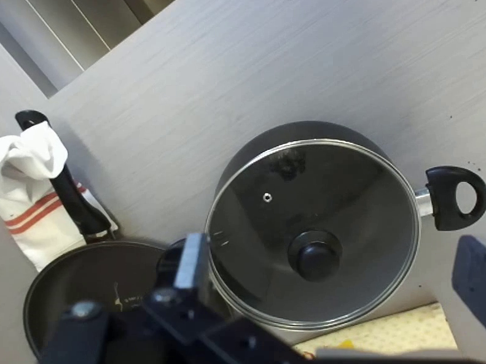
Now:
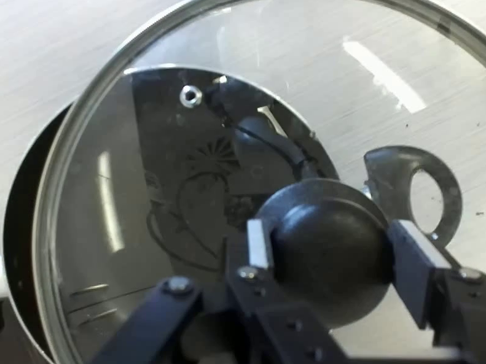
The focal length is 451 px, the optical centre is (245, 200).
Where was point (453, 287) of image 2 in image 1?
on the gripper
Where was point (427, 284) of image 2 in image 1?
on the gripper
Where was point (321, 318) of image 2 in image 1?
on the gripper
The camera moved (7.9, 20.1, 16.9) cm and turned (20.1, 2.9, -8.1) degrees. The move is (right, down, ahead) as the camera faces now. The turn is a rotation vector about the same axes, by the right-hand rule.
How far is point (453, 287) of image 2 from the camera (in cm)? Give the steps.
Same point in image 1: it moves with the camera, so can't triangulate
Depth by eye ≈ 12.1 cm
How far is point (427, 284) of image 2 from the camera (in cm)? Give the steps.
Same point in image 1: it moves with the camera, so can't triangulate
Depth by eye ≈ 13.5 cm
